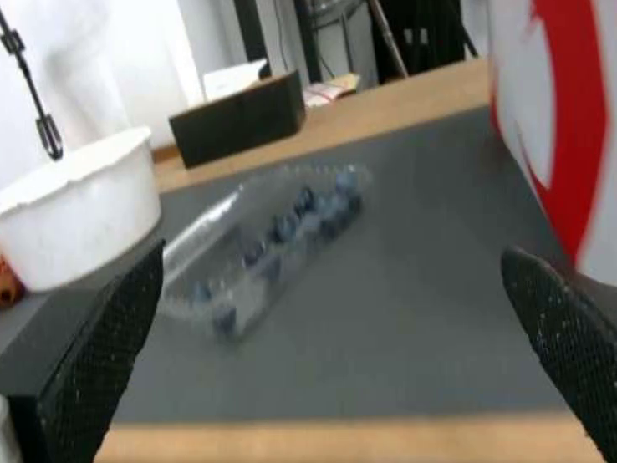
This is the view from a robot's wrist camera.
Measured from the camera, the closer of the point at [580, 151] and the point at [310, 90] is the point at [580, 151].
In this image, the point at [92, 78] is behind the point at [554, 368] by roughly 845 millimeters.
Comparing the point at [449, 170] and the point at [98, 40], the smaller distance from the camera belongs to the point at [449, 170].
